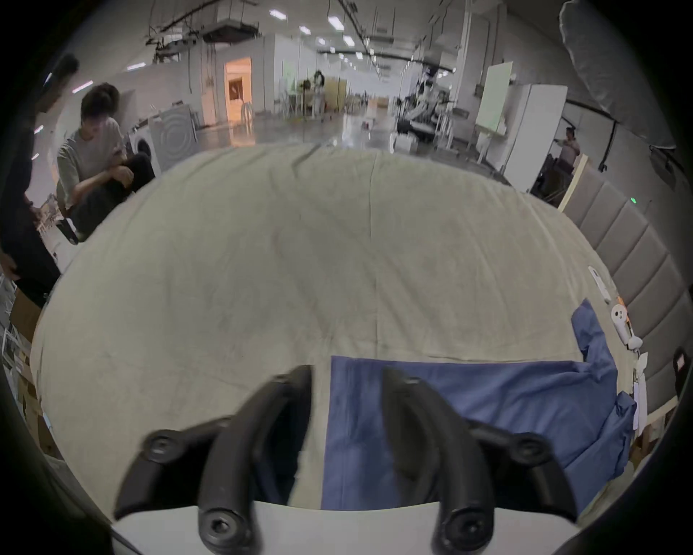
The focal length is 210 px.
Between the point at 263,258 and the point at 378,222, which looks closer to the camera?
the point at 263,258

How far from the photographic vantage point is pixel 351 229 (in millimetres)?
307

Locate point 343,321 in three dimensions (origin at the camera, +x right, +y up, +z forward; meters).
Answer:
(-0.003, -0.044, 0.211)

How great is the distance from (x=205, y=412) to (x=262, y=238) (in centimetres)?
23.5

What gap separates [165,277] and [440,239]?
436mm

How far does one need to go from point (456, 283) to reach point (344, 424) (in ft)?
0.734

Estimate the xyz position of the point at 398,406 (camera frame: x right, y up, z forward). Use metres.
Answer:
(0.024, -0.060, 0.082)

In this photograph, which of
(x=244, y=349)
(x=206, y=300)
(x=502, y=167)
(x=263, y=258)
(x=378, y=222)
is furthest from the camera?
(x=502, y=167)

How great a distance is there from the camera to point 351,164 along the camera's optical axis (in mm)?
492

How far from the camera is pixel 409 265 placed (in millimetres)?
271

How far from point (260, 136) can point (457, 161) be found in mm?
3028

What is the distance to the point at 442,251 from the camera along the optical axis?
0.298 m

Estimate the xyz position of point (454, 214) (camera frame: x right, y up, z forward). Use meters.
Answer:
(0.226, 0.134, 0.380)

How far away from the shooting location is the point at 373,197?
15.04 inches

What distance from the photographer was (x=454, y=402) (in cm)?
16.1

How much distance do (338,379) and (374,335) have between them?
0.059 meters

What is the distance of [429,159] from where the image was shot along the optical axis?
7.236ft

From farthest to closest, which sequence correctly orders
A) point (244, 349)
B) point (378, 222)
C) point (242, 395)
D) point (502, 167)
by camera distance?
1. point (502, 167)
2. point (378, 222)
3. point (244, 349)
4. point (242, 395)

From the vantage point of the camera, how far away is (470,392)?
0.167m

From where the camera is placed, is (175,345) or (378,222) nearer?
(175,345)

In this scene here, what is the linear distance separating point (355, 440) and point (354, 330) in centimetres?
10.7

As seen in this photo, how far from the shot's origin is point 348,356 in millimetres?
188
